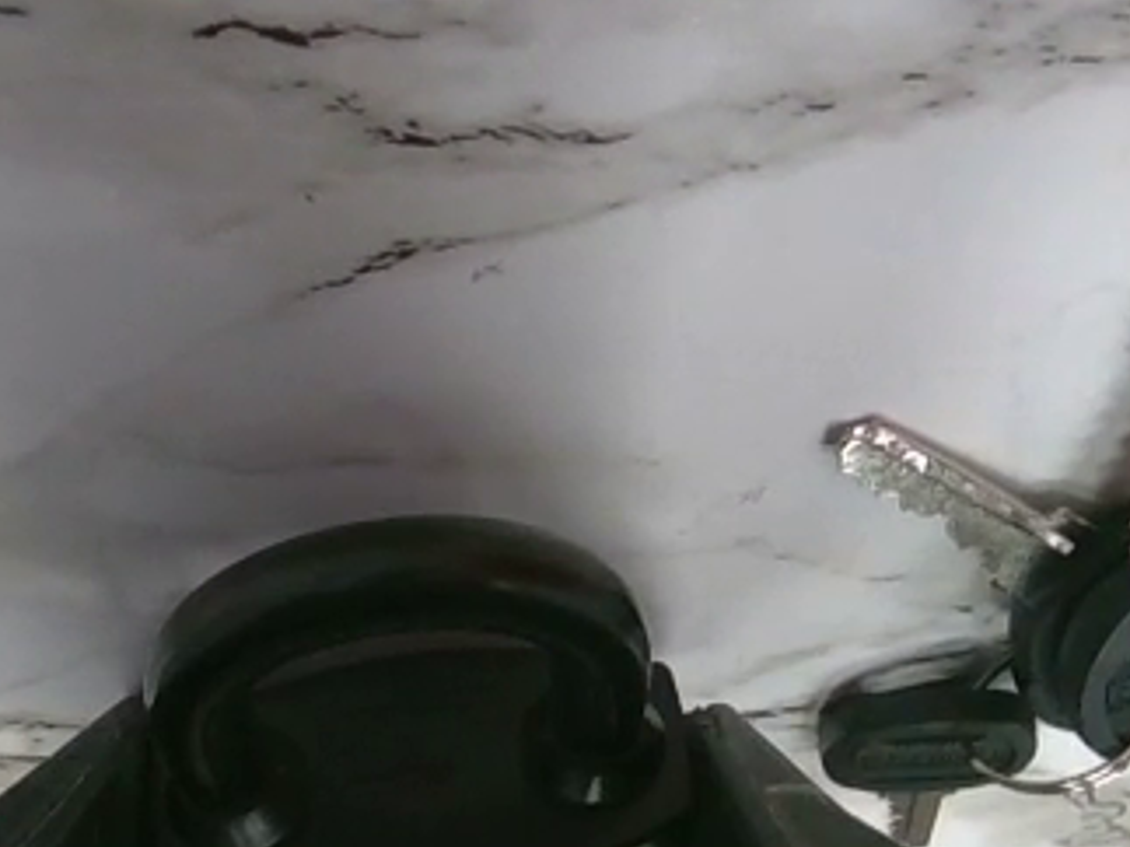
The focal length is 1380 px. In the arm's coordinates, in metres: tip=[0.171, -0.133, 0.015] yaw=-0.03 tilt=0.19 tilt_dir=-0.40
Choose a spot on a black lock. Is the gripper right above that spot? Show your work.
Black lock: pixel (418, 729)
Where the gripper would land: (433, 724)
Error right in the image ~ -0.002 m
Error up in the image ~ 0.006 m
Image right, in the arm's axes = (cos(yaw), sin(yaw)) = (cos(-0.03), sin(-0.03)) = (1.000, -0.030)
Image up, in the arm's axes = (-sin(yaw), cos(yaw)) = (0.030, 1.000)
Move = error right * image right + error up * image up = -0.002 * (1.000, -0.030) + 0.006 * (0.030, 1.000) = (-0.002, 0.006) m
Goal = tip + move = (0.171, -0.133) + (-0.002, 0.006) = (0.169, -0.127) m
Length of the move = sqrt((-0.002)**2 + 0.006**2) = 0.006 m
Lined up (within 0.02 m)? 0.006 < 0.02, so yes
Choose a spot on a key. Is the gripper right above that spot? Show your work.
Key: pixel (897, 743)
Where the gripper would land: (433, 724)
Error right in the image ~ 0.058 m
Error up in the image ~ -0.021 m
Image right, in the arm's axes = (cos(yaw), sin(yaw)) = (cos(-0.03), sin(-0.03)) = (1.000, -0.030)
Image up, in the arm's axes = (-sin(yaw), cos(yaw)) = (0.030, 1.000)
Move = error right * image right + error up * image up = 0.058 * (1.000, -0.030) + (-0.021) * (0.030, 1.000) = (0.057, -0.023) m
Goal = tip + move = (0.171, -0.133) + (0.057, -0.023) = (0.228, -0.156) m
Length of the move = sqrt(0.057**2 + (-0.023)**2) = 0.061 m
Lined up (within 0.02 m)? 0.061 >= 0.02, so no
